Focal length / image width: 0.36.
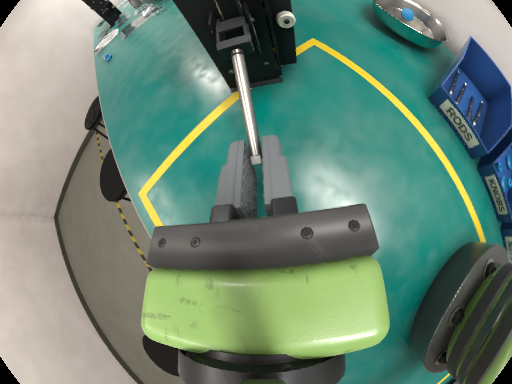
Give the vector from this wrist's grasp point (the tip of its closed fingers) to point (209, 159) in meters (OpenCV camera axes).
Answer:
(-0.053, -0.012, 0.065)

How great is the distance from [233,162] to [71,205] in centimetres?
266.8

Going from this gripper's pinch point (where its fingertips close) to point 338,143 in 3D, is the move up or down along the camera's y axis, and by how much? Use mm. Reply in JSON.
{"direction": "up", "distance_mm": 24}

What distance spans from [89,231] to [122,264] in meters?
0.658

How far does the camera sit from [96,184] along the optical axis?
131.0 centimetres

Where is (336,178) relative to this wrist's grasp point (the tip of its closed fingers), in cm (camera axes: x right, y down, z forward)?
(7.4, 1.1, 3.4)

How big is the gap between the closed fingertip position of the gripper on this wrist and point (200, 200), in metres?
0.094

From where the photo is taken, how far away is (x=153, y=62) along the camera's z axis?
24.8cm

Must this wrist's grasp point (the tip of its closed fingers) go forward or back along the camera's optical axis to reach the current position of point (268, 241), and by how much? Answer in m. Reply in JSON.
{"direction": "back", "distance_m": 0.066}

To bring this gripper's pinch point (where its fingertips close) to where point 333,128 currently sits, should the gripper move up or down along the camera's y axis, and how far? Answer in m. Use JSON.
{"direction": "up", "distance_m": 0.041}

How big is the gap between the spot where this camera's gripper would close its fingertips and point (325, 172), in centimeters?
7.4

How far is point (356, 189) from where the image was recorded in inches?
6.19

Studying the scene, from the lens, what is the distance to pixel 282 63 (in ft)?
0.569

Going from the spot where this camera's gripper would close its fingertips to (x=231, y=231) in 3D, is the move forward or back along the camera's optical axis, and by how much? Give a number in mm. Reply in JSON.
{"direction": "back", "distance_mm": 60}

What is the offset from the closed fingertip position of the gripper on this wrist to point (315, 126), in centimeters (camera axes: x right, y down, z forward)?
(5.8, -4.3, 4.3)

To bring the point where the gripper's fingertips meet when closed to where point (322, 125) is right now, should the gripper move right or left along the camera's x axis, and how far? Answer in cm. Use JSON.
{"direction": "right", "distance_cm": 6.6}

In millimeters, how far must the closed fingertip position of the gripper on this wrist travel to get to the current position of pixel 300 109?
91

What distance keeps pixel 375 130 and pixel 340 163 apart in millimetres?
58

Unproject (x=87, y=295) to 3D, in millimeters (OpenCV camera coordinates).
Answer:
(-2038, 1252, 1283)

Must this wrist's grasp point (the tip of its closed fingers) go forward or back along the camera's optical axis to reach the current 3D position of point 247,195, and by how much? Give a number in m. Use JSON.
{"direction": "back", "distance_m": 0.027}
